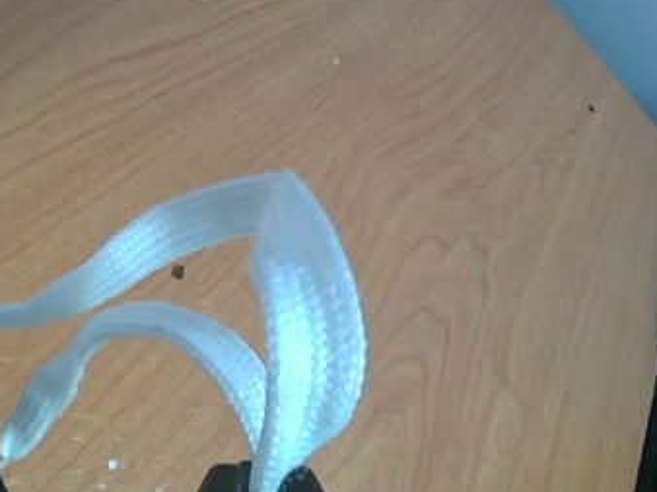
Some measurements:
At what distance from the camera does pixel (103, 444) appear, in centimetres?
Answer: It's about 22.5 cm away.
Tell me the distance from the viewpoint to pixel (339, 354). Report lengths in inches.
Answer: It's 3.7 in away.
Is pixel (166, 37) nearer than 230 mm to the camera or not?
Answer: no
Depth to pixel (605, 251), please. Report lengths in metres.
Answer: It's roughly 0.475 m from the lens.
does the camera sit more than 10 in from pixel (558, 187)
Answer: yes
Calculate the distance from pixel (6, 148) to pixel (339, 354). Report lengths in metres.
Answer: About 0.193 m, straight-line.
